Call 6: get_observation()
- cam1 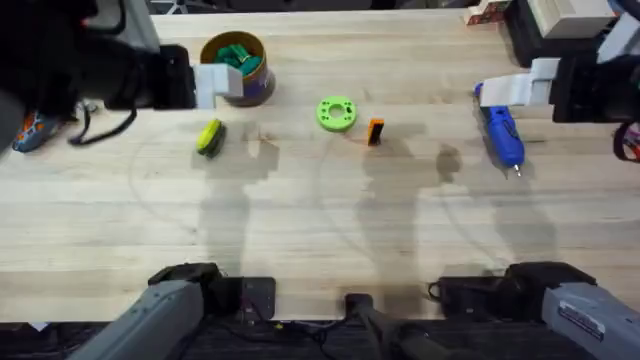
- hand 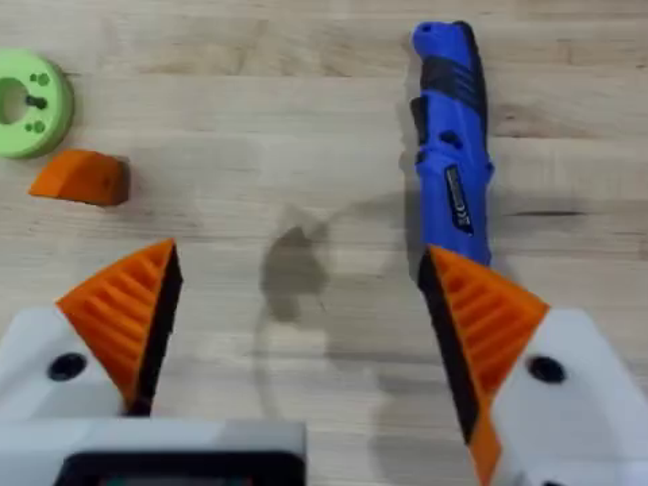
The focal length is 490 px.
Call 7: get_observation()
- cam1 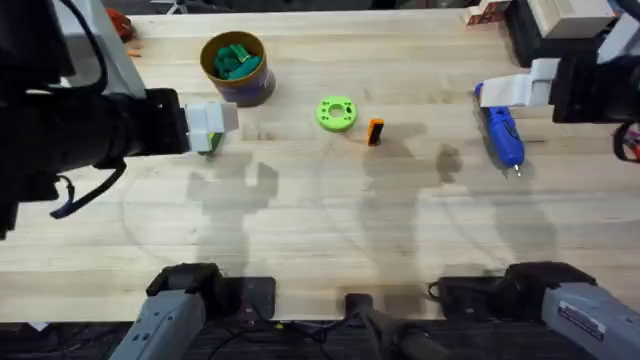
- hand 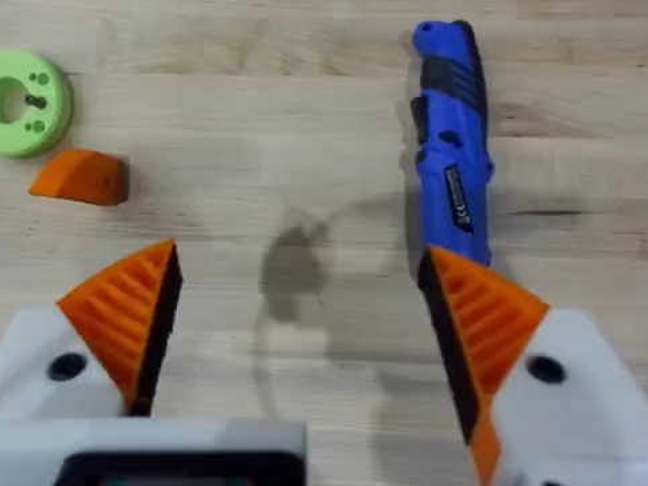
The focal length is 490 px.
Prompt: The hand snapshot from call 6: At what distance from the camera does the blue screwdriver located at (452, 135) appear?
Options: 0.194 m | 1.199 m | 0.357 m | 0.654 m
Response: 0.357 m

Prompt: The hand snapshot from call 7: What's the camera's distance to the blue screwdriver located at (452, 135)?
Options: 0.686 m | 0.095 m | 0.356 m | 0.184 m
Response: 0.356 m

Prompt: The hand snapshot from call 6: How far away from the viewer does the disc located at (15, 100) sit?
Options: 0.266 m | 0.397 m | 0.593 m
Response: 0.397 m

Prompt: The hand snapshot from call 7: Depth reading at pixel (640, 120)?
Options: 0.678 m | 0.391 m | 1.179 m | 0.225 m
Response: 0.391 m

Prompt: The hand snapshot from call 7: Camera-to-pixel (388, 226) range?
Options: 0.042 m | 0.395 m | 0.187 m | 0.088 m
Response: 0.395 m

